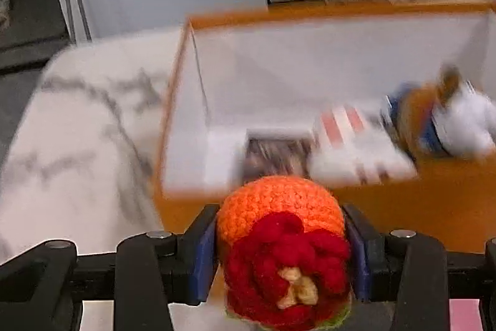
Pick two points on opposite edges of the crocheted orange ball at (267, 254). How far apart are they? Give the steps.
Actual size ≈ 3.3 cm
Opposite edges: (220, 257), (351, 251)
Size in pixels = √((351 - 220)² + (257 - 251)²) = 131 px
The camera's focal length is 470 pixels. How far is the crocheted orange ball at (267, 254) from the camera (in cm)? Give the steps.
Depth = focal length × actual size / size in pixels = 470 × 3.3 / 131 = 11.8 cm
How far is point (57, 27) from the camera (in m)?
2.185
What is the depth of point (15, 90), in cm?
175.4
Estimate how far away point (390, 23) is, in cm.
38.8
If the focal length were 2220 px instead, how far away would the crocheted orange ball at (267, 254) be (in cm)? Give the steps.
Depth = focal length × actual size / size in pixels = 2220 × 3.3 / 131 = 55.9 cm
